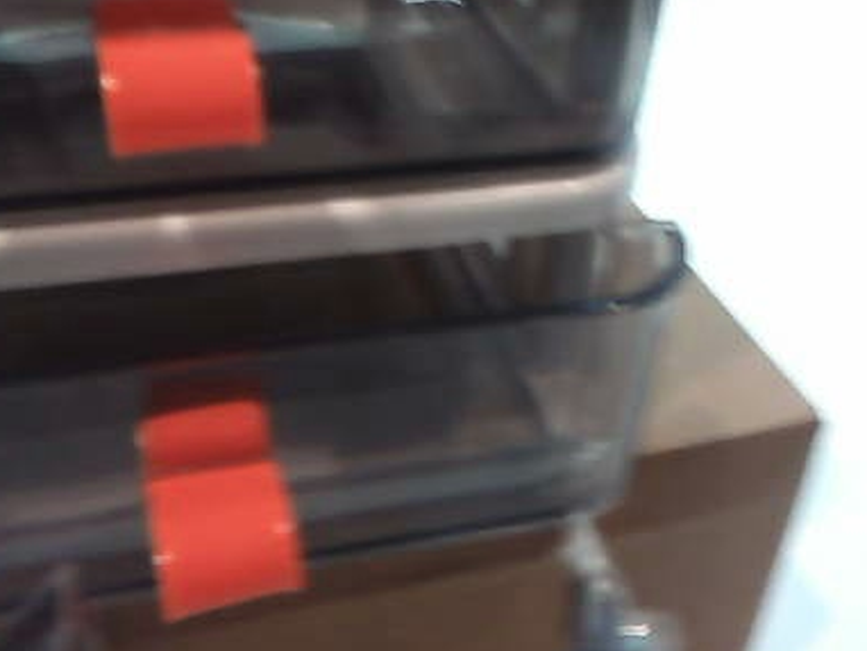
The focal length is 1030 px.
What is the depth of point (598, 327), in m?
0.153
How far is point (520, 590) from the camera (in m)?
0.194
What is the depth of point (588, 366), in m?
0.157
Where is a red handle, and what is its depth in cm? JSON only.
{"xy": [221, 538], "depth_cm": 13.0}
